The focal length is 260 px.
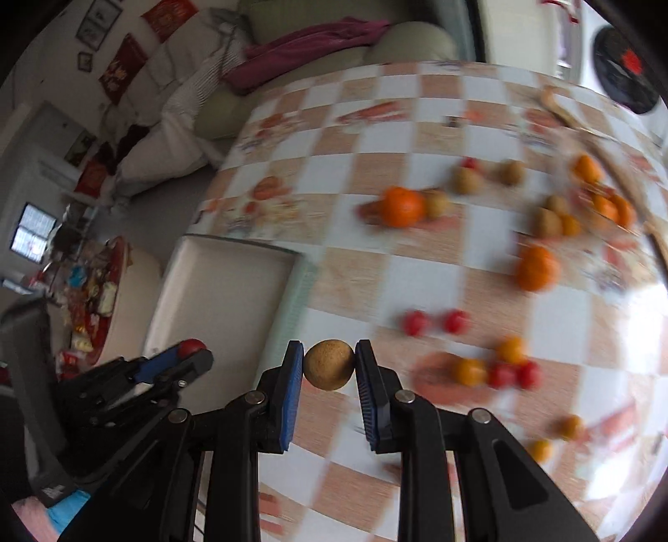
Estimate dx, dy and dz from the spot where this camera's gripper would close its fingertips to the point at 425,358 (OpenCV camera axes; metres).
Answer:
(0.075, 0.021, 0.055)

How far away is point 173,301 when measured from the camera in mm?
313

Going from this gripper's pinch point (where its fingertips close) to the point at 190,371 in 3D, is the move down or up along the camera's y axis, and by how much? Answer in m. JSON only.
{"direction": "down", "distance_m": 0.027}

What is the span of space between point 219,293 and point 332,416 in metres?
0.189

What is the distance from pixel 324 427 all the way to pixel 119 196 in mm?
3195

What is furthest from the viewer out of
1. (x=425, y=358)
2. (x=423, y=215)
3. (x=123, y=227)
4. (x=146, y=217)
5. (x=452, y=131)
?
(x=123, y=227)

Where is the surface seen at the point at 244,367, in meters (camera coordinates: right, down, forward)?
(-0.083, 0.083, 0.239)

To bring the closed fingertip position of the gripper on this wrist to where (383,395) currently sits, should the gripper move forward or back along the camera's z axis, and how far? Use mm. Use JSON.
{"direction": "back", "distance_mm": 52}

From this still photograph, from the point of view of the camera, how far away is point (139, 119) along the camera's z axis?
142.2cm

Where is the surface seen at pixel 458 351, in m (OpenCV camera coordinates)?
(0.101, 0.052, 0.175)

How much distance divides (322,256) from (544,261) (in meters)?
0.198

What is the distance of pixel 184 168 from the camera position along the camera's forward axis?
1.194 meters

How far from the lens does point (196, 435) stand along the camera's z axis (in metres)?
0.061

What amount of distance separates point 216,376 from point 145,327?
1144mm

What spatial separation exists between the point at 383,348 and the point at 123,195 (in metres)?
2.846

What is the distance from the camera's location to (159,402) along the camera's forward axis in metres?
0.120

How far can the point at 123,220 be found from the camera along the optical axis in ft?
6.876

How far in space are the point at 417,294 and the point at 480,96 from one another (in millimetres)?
298

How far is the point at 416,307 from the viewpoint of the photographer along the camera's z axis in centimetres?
20.0

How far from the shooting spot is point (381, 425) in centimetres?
6.7

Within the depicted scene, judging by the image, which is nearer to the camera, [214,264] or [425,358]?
[425,358]

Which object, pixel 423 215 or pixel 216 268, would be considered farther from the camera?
pixel 216 268

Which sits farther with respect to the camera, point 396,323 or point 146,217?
point 146,217

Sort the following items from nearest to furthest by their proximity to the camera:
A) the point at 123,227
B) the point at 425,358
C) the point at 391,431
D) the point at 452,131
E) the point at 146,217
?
the point at 391,431
the point at 425,358
the point at 452,131
the point at 146,217
the point at 123,227

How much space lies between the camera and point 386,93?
29.7 centimetres

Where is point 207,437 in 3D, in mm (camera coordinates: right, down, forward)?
(-36, 46, 61)

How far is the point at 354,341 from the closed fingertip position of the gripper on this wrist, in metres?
0.086
